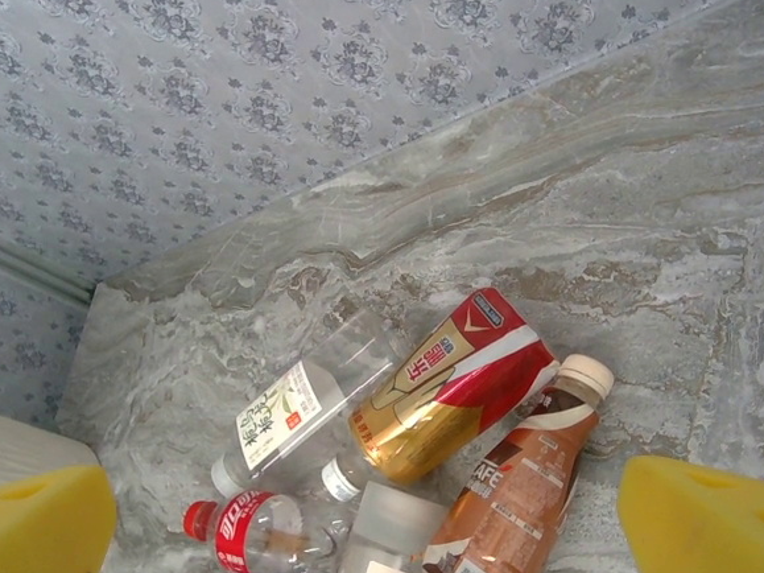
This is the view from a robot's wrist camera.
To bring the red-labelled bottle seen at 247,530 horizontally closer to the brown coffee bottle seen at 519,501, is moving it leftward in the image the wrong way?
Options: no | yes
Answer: yes
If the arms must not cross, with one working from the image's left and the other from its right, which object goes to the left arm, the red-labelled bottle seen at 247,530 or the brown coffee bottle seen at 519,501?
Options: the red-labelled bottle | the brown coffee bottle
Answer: the red-labelled bottle
